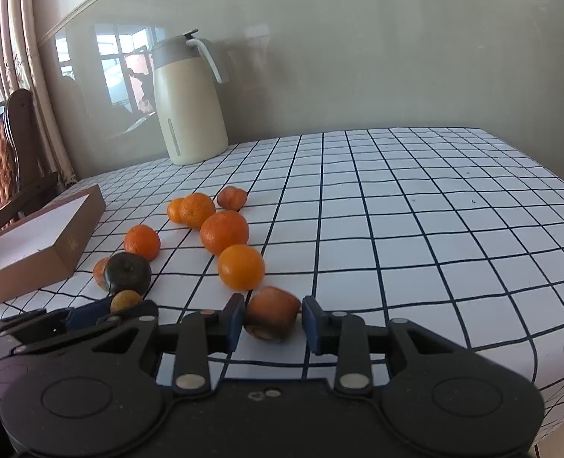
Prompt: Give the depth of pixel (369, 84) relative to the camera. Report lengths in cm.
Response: 52.7 centimeters

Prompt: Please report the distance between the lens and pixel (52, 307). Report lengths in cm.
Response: 21.4 centimeters

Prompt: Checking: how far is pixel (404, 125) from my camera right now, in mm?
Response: 559 millimeters

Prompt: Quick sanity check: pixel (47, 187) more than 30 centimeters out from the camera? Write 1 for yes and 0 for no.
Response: 1

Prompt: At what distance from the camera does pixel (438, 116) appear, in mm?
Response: 529 millimeters

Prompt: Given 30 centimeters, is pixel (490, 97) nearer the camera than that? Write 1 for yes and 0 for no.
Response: 0

